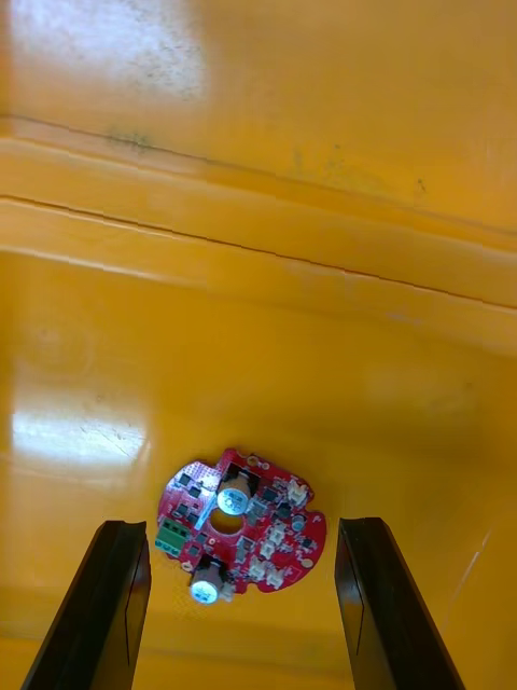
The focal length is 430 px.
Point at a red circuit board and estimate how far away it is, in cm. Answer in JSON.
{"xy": [191, 497], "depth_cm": 22.7}
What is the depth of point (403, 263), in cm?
12.0
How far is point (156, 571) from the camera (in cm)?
25.3
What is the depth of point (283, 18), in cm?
15.1
